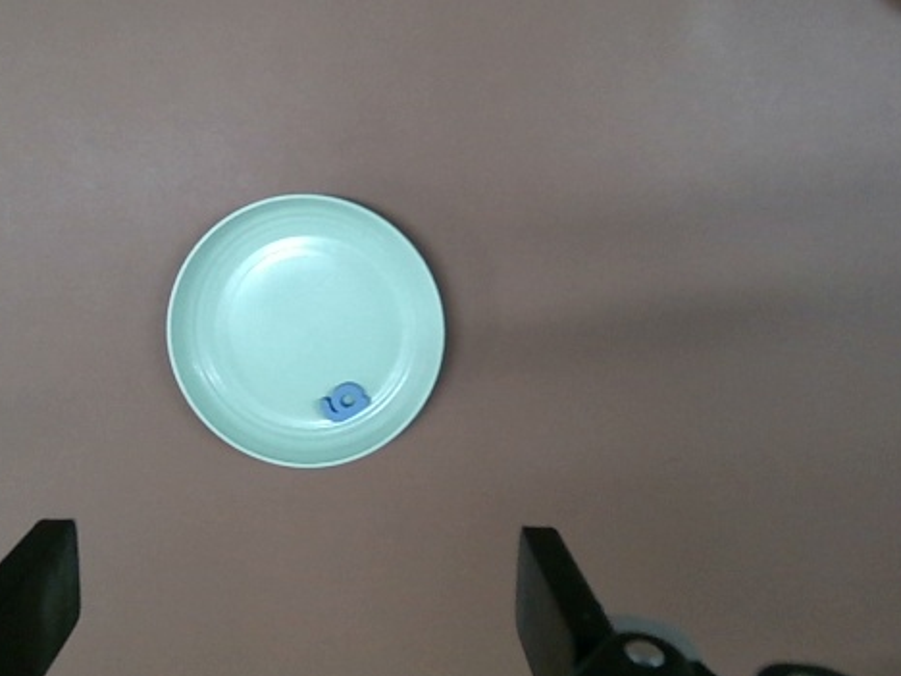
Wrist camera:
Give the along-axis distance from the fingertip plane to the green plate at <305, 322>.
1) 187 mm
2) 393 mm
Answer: 2)
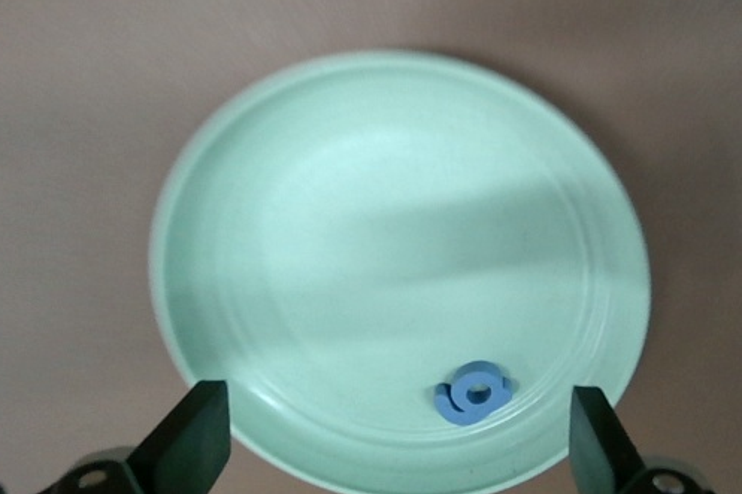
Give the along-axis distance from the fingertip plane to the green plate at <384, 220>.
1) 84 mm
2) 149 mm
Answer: 1)
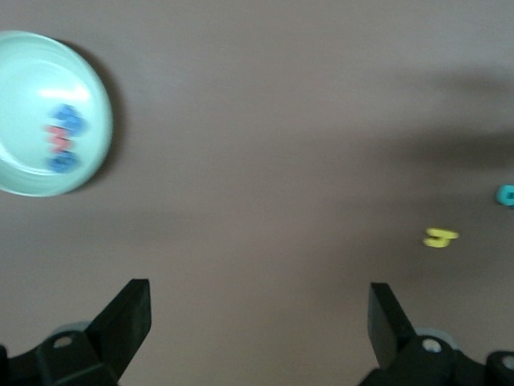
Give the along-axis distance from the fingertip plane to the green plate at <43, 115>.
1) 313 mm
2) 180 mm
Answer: 1)
